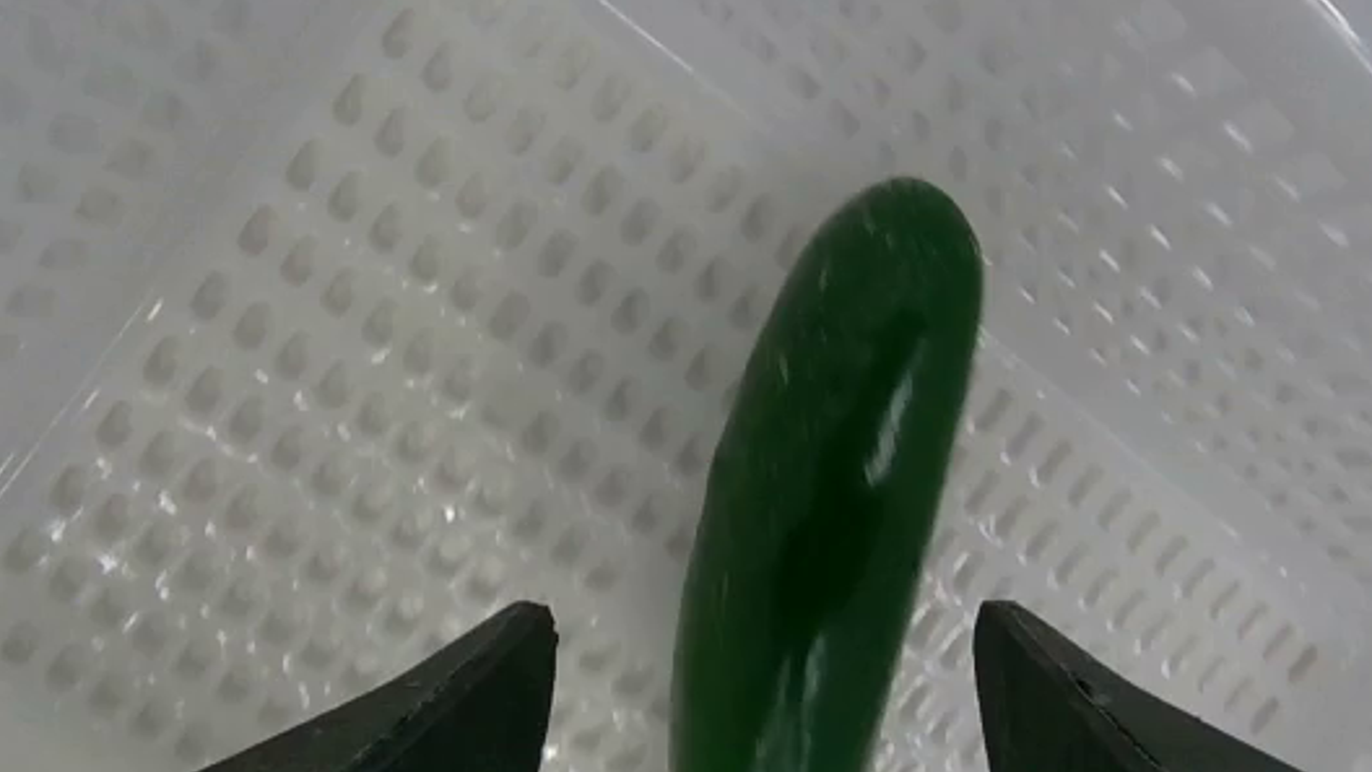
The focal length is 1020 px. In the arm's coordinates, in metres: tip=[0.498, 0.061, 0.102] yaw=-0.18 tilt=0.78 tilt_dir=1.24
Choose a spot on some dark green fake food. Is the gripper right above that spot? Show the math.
Dark green fake food: pixel (825, 484)
Going straight down, the gripper lands at: (748, 597)
Error right in the picture: about 0.011 m
Error up in the picture: about 0.018 m
Picture right, in the arm's axes = (cos(yaw), sin(yaw)) = (cos(-0.18), sin(-0.18)) = (0.984, -0.179)
Picture up, in the arm's axes = (-sin(yaw), cos(yaw)) = (0.179, 0.984)
Move = error right * picture right + error up * picture up = 0.011 * (0.984, -0.179) + 0.018 * (0.179, 0.984) = (0.014, 0.016) m
Goal = tip + move = (0.498, 0.061) + (0.014, 0.016) = (0.512, 0.077) m
Length of the move = sqrt(0.014^2 + 0.016^2) = 0.021 m
Lined up (within 0.02 m)? 0.021 >= 0.02, so no
